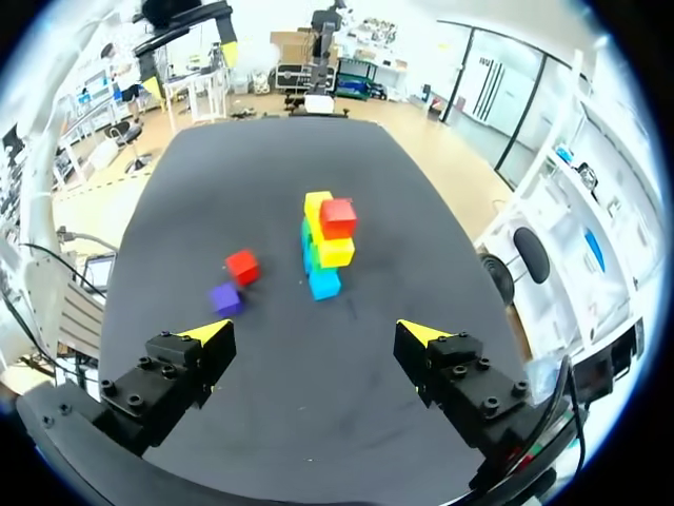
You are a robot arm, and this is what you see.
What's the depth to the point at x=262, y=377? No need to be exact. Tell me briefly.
21 centimeters or so.

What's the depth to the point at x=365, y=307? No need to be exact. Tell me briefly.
28 centimeters or so.

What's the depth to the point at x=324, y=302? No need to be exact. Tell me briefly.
28 centimeters or so.

